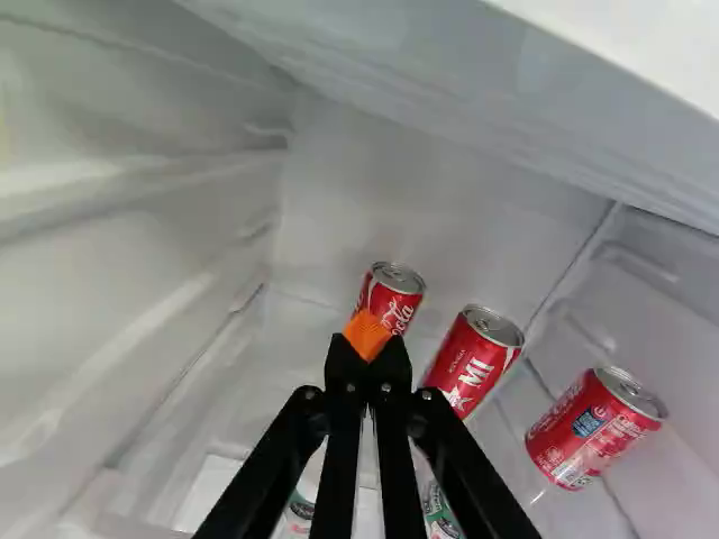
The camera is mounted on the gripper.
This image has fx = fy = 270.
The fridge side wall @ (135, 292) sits 14 centimeters from the camera.
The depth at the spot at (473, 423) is 45 centimeters.
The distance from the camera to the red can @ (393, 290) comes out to 23 centimeters.
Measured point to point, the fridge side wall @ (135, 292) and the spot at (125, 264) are 2 centimeters apart.
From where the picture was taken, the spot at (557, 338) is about 34 centimeters away.
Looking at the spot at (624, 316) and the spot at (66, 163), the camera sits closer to the spot at (66, 163).
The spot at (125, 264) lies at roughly 12 centimeters from the camera.
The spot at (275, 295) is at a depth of 37 centimeters.
